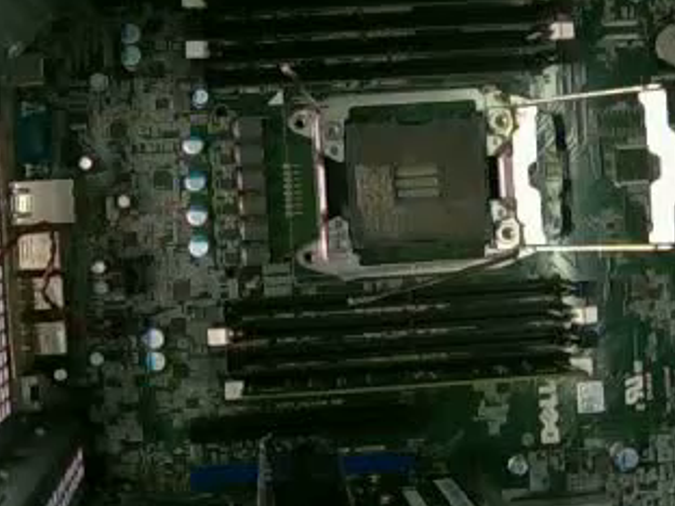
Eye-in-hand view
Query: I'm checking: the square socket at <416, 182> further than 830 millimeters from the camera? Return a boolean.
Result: false
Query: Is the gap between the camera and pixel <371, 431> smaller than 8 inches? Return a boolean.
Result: false
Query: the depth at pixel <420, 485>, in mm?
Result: 334 millimeters
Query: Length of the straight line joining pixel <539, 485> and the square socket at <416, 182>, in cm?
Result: 14 centimeters
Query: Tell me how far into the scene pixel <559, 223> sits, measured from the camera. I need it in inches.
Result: 15 inches
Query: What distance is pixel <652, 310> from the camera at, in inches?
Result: 15 inches
